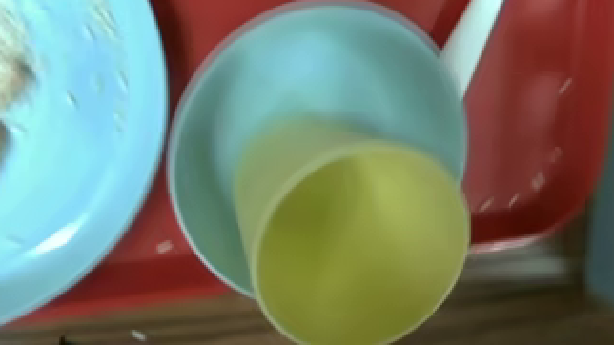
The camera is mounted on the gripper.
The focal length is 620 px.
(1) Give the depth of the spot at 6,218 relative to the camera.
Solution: About 24.5 cm.
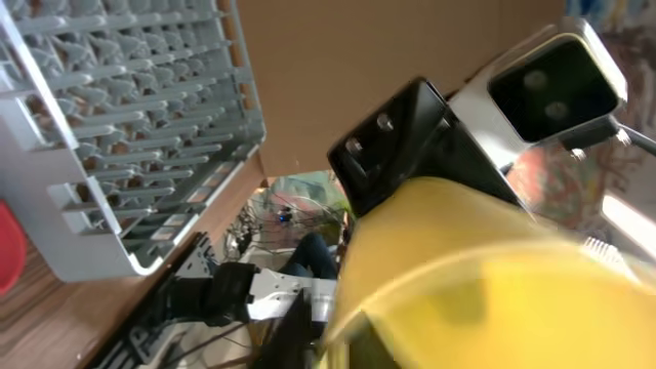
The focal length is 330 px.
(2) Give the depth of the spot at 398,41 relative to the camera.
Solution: About 80.4 cm.
